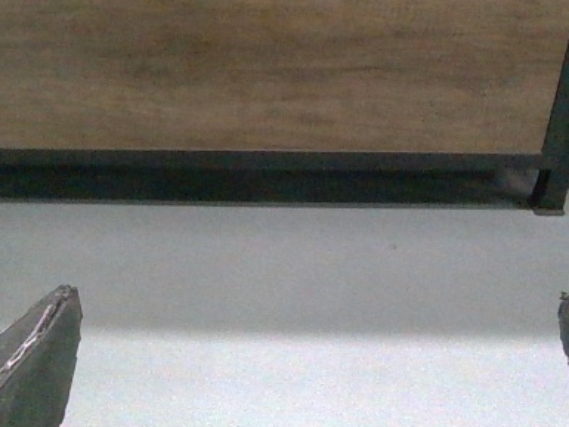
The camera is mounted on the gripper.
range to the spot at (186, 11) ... 83.0 cm
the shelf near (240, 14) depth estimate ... 83.3 cm
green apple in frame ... no
